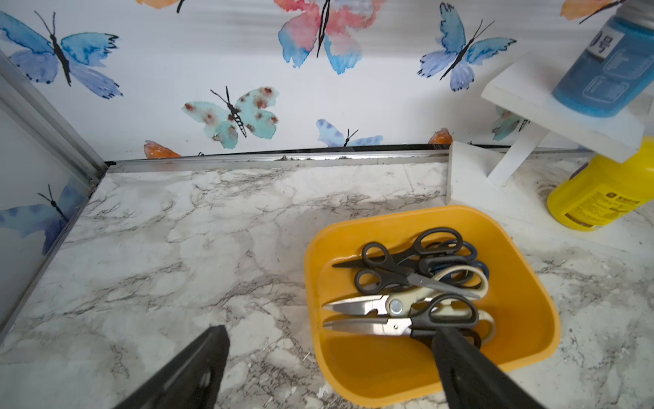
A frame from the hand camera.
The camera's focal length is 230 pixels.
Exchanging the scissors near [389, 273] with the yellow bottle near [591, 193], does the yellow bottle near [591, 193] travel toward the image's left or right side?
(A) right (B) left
(B) left
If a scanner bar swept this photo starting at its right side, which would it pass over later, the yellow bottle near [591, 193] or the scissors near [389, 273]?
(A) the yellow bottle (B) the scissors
(B) the scissors
